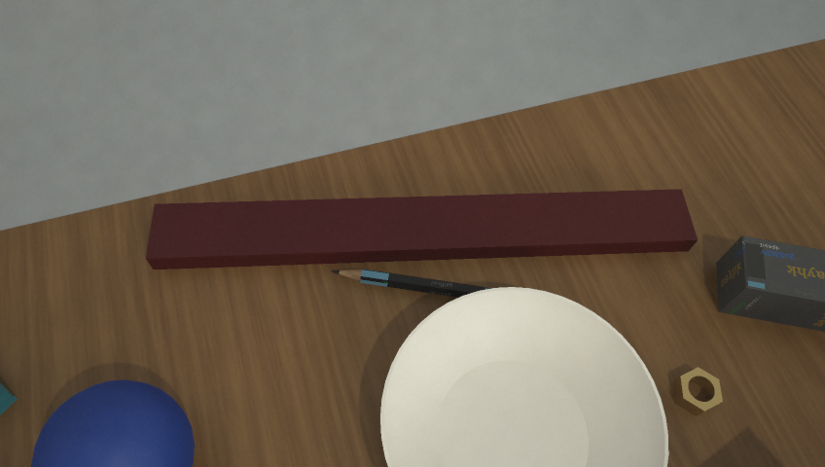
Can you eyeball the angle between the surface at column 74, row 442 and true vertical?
around 81°
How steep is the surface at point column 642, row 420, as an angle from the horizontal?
around 54°
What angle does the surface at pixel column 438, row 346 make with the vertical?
around 41°
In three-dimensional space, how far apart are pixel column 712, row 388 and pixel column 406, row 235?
around 17.3 cm
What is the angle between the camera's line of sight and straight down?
around 30°
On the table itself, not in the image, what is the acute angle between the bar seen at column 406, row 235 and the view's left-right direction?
around 3°
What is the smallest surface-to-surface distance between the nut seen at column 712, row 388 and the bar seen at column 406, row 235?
around 7.1 cm
